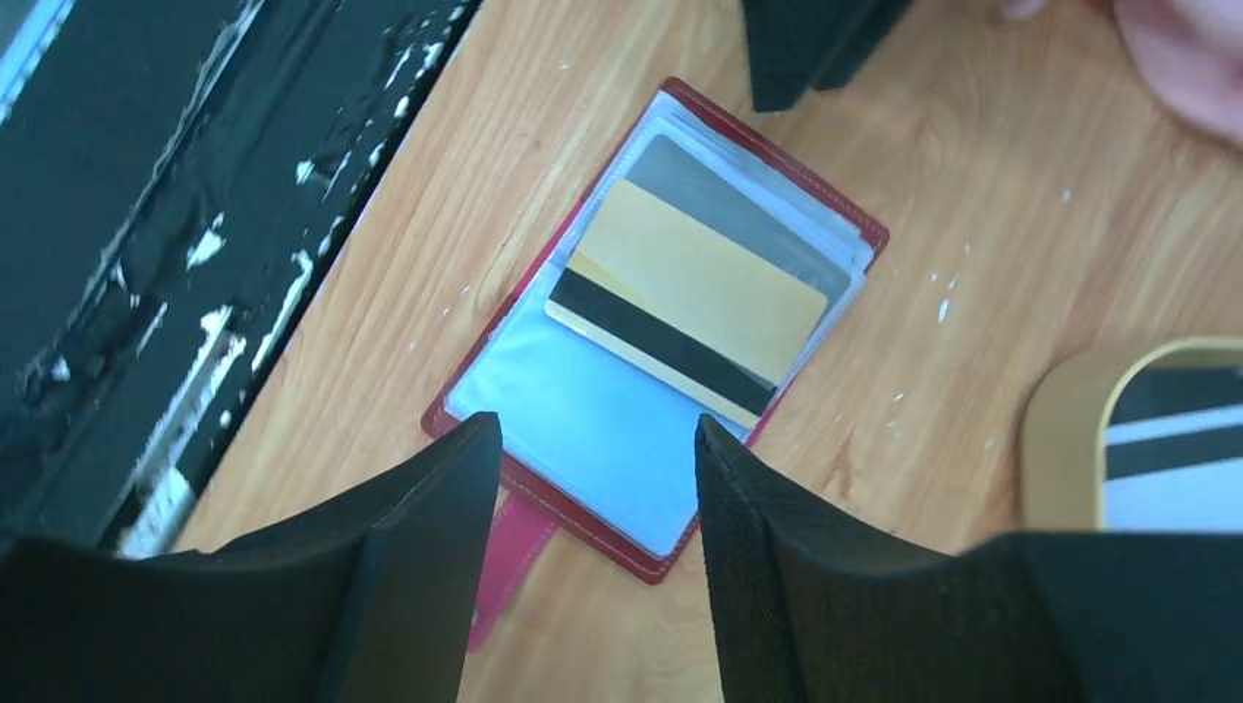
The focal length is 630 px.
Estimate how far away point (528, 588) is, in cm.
22.8
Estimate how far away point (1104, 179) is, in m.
0.253
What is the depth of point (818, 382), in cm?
24.0
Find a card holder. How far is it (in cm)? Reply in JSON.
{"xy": [597, 394], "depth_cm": 22.0}
